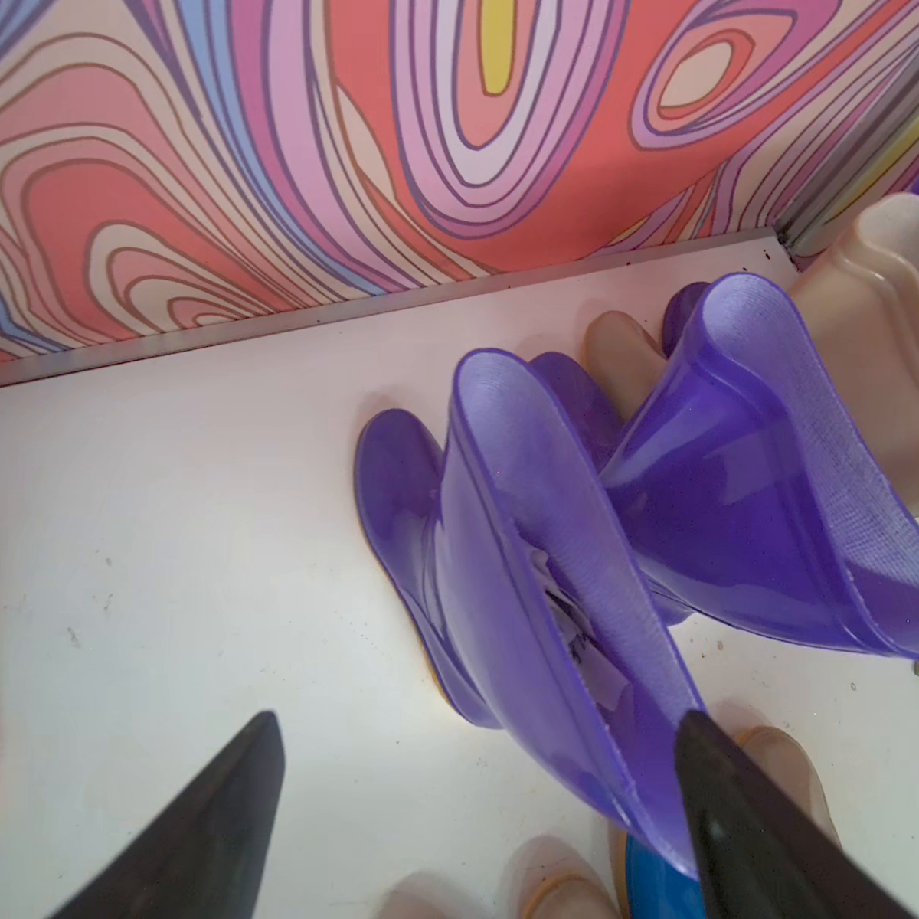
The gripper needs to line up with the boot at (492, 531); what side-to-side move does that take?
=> Right 0.5 centimetres.
